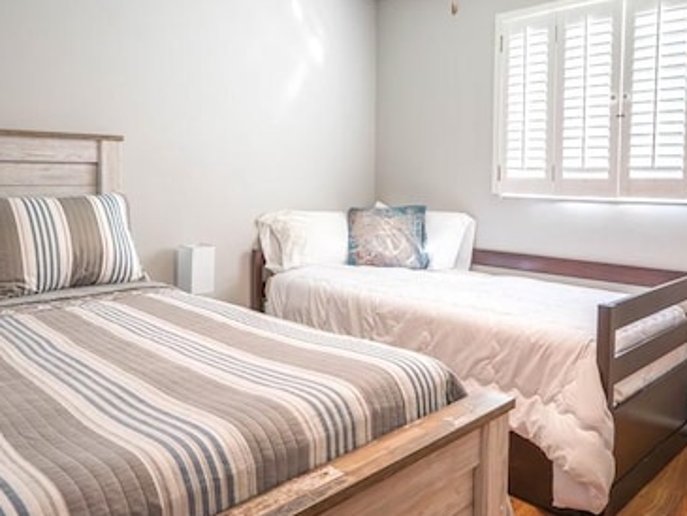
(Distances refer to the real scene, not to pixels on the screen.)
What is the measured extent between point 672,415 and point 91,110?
2.90 meters

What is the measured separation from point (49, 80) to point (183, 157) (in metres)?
0.74

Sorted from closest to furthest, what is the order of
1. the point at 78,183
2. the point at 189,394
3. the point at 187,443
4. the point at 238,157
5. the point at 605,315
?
the point at 187,443 < the point at 189,394 < the point at 605,315 < the point at 78,183 < the point at 238,157

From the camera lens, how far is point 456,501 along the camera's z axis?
1364 mm

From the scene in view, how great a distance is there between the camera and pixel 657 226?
271 cm

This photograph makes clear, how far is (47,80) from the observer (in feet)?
8.21

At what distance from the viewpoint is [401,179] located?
151 inches

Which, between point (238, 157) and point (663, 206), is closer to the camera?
point (663, 206)

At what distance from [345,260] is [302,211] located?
40 centimetres

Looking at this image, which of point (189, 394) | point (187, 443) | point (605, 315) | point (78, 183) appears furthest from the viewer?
point (78, 183)

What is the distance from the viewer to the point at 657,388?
230 centimetres

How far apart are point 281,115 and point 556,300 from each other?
6.21 feet

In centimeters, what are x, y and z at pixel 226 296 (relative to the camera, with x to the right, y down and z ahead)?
(-67, 21, 333)

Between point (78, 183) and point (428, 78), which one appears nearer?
point (78, 183)

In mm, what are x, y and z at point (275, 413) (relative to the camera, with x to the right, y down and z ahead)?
(-127, 285, 1106)

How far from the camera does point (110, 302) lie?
6.52 feet

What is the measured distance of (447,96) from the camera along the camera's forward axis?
11.5 ft

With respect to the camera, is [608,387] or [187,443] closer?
[187,443]

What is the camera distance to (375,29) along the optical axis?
386 cm

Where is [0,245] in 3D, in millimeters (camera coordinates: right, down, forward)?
(-1198, -48, 1999)

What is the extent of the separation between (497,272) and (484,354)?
1.20 m

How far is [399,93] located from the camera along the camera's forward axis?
377cm

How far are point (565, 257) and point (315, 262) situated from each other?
1.35 meters
